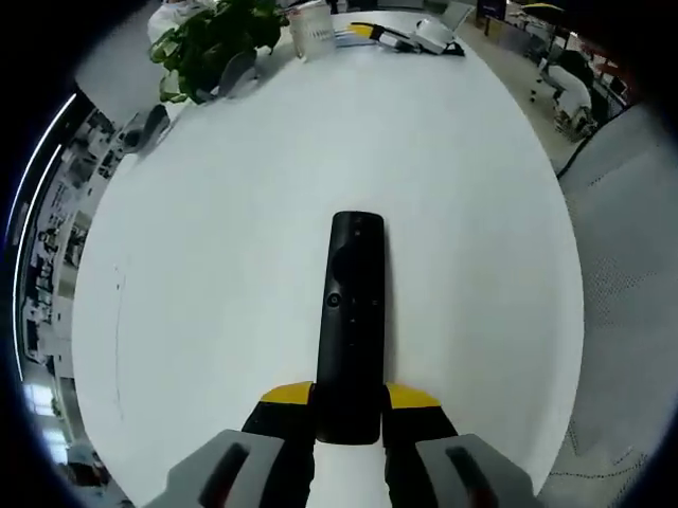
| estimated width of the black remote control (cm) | 3.4 |
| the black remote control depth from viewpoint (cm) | 10.6 |
